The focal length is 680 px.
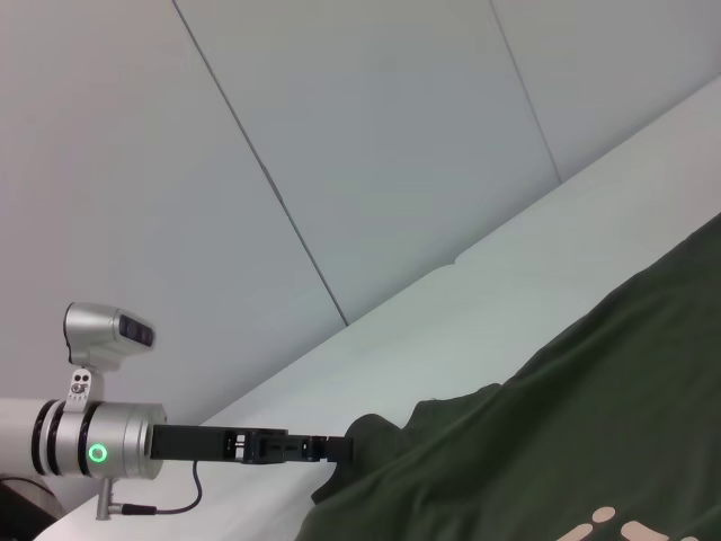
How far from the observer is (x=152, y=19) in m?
0.747

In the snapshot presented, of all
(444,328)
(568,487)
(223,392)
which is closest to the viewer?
(568,487)

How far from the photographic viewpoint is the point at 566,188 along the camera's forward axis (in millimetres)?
945

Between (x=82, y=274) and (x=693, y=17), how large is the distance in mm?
929

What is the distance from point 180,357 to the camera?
816 mm

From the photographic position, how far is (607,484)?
415mm

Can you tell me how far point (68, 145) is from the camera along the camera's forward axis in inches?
28.82

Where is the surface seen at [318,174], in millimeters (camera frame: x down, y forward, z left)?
(-123, 848, 61)

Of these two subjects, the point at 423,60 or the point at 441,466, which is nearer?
the point at 441,466

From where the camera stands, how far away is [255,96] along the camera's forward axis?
2.636ft

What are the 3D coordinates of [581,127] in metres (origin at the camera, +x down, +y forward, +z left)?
(-0.210, 0.991, -0.310)

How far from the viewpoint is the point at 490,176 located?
0.945 m

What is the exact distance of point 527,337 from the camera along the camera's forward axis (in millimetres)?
623

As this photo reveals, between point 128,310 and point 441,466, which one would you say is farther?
point 128,310

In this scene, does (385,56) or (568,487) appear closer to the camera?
(568,487)

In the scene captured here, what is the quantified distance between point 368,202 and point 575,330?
38.6 cm

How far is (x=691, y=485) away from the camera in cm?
38.3

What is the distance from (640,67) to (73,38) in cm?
76.8

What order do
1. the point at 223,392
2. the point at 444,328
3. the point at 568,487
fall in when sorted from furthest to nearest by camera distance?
the point at 223,392, the point at 444,328, the point at 568,487

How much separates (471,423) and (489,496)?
76 mm

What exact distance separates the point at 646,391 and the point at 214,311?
0.514 metres

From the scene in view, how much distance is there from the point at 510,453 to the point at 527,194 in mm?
564

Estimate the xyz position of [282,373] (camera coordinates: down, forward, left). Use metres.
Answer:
(0.124, 0.838, 0.104)
